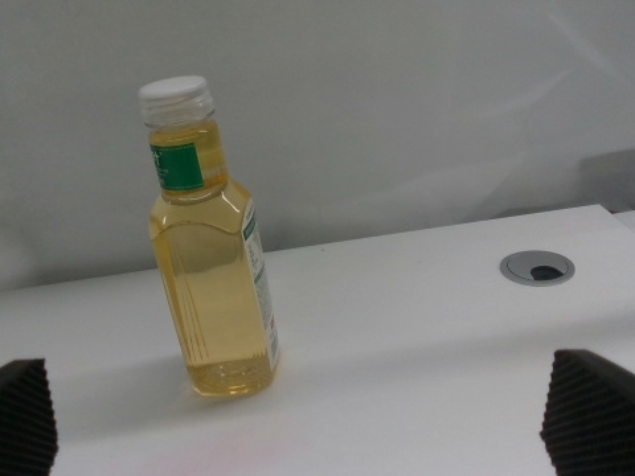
[request] How much more depth does the point at <506, 202> have than the point at <332, 410> in cm?
[reply] 25.7 centimeters
[request] Can you tell how far the point at <166, 254> is from the camera in cm?
[reply] 33.7 centimeters
[request] Is the point at <602, 332> nearer the camera than the point at <631, 69>, or is it the reverse?
[reply] the point at <602, 332>
[request] If you measured from the camera, how much farther would the point at <390, 210> be than the point at <84, 115> in cm?
[reply] 9.2 centimeters
[request] What is the Euclidean distance between the point at <631, 69> and the point at <506, 202> in cm?
[reply] 16.5 centimeters
